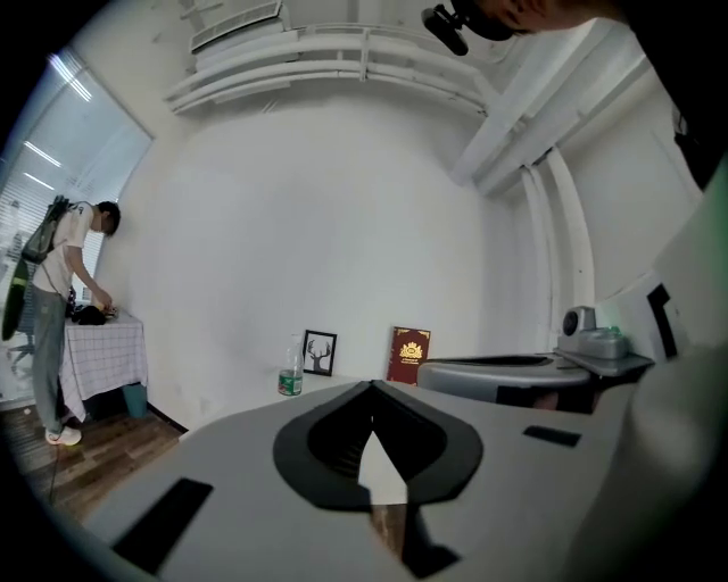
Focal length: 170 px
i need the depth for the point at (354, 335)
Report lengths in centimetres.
79.0 centimetres, roughly.

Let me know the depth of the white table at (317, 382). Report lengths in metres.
0.655 metres or so.

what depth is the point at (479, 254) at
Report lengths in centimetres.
Close to 87.8 centimetres.

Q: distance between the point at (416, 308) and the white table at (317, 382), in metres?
Estimated: 0.564 metres.

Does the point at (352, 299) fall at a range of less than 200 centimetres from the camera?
yes

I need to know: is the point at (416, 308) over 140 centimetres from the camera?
no

